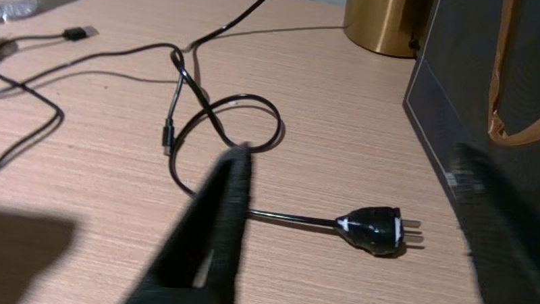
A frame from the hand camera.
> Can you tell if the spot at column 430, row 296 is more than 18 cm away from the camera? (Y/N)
Y
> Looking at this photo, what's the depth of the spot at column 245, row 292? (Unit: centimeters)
26.9 cm
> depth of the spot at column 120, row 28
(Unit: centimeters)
50.4 cm
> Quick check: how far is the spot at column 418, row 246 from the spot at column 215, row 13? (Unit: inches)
15.0 in
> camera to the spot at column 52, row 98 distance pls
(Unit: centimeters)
40.0 cm
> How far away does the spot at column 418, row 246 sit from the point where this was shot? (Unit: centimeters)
30.0 cm
